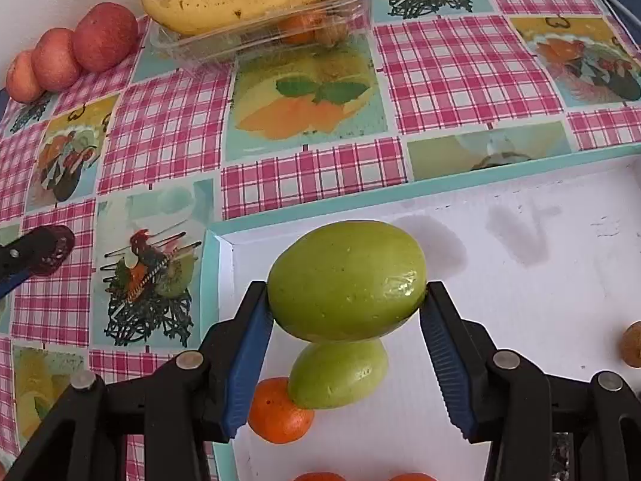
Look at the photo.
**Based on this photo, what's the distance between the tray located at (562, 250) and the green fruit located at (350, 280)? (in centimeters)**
15.9

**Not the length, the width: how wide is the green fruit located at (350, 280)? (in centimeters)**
4.9

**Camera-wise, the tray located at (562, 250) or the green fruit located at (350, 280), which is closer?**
green fruit

